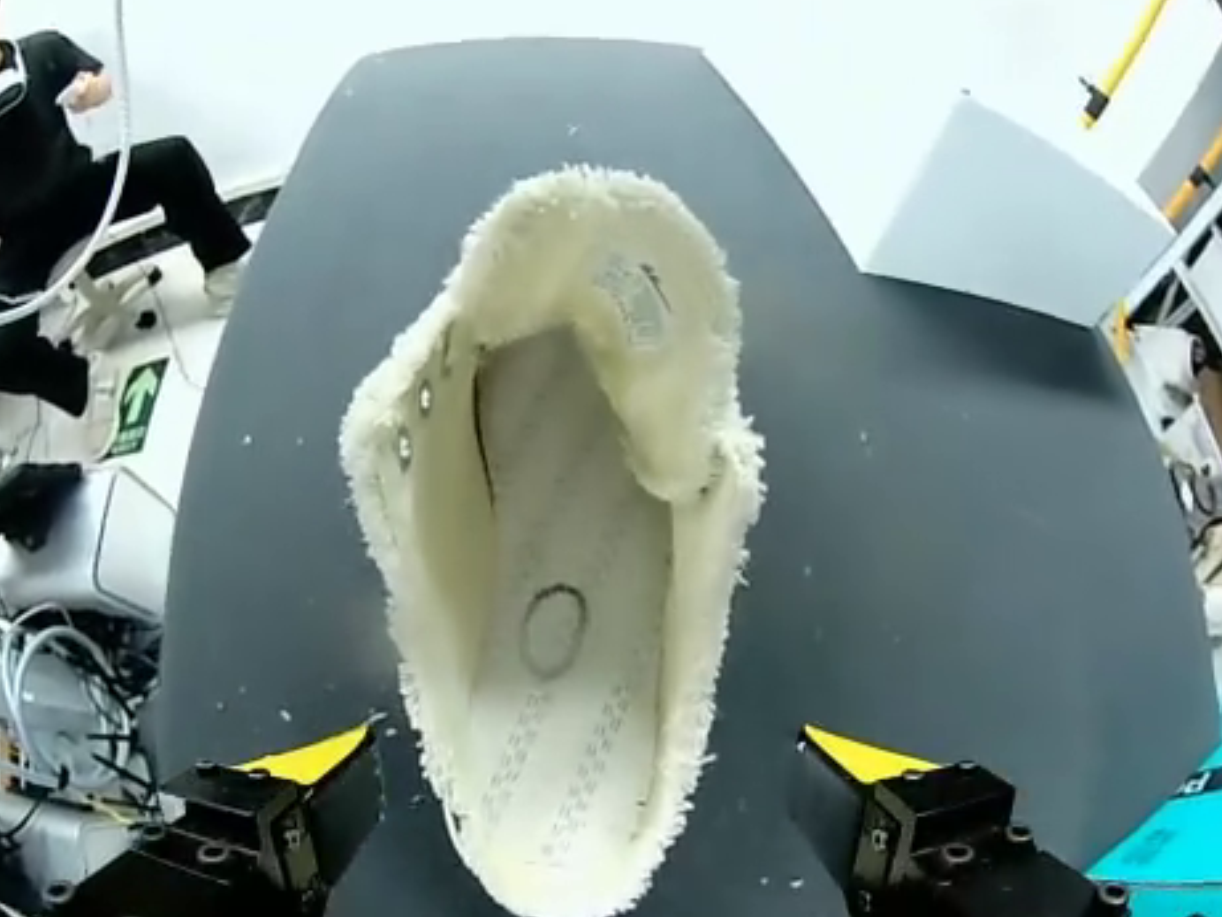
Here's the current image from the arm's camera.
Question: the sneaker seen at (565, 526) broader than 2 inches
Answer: yes

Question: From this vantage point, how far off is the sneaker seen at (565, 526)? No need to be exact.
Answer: 0.20 meters

